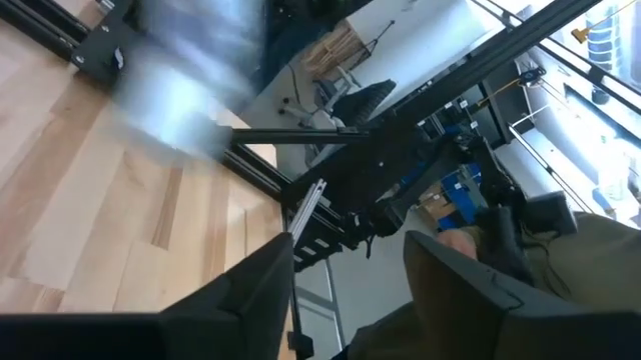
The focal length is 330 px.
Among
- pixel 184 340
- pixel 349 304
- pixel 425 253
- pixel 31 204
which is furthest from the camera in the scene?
pixel 349 304

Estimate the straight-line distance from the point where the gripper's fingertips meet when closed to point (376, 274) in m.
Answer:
2.963

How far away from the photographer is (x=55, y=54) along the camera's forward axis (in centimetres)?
41.7

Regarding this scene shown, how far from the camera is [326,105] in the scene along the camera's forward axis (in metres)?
3.441

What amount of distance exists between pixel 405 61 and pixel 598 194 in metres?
3.107

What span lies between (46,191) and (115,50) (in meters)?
0.242

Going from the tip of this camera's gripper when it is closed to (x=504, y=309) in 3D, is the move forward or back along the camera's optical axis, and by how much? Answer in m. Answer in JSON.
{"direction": "back", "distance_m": 0.051}

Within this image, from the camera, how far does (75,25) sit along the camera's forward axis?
1.468ft

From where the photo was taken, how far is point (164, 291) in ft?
1.204

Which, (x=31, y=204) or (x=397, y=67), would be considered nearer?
(x=31, y=204)

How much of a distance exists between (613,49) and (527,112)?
273.7 cm

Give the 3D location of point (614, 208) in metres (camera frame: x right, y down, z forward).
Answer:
(3.671, 0.317, 4.036)

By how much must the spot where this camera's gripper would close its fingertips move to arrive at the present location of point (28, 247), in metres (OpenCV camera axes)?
(-0.270, 0.038, 0.174)

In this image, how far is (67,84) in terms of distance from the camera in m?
0.408

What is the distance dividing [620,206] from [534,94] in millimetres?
1868

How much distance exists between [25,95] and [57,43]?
0.103 m

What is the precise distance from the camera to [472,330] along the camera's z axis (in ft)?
0.221

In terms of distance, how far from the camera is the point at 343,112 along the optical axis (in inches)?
127.31

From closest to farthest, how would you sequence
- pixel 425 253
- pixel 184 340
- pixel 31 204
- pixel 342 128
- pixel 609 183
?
pixel 184 340
pixel 425 253
pixel 31 204
pixel 342 128
pixel 609 183

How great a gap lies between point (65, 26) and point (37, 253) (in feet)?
1.077

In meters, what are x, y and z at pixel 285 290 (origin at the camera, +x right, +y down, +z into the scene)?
(-0.010, 0.030, 0.090)

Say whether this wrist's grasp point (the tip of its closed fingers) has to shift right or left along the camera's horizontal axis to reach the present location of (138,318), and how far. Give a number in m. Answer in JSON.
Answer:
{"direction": "left", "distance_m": 0.030}

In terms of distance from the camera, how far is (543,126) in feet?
15.320

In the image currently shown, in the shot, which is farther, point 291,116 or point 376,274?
point 291,116

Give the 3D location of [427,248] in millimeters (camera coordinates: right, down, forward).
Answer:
(29, 18, 89)

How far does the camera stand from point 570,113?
13.546 ft

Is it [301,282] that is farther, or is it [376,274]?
[376,274]
